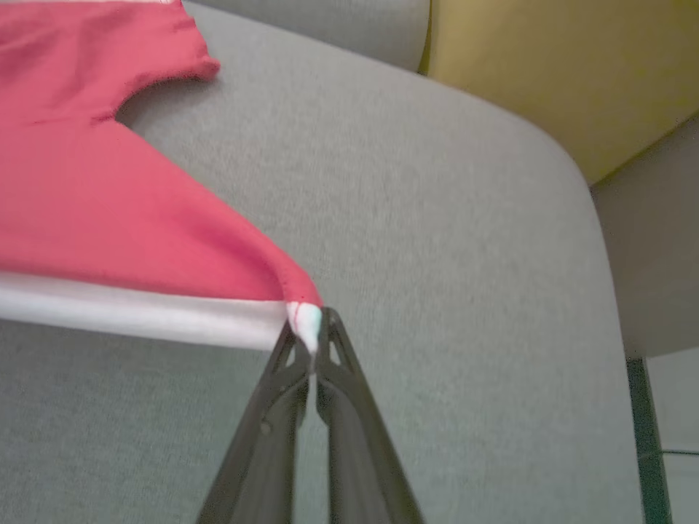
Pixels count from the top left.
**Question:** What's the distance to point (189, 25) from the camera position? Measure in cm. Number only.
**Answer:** 30.4

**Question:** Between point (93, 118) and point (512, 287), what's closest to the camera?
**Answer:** point (93, 118)

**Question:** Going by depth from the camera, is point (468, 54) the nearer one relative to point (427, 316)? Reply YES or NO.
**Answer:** NO.

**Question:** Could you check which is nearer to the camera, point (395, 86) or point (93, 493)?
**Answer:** point (93, 493)

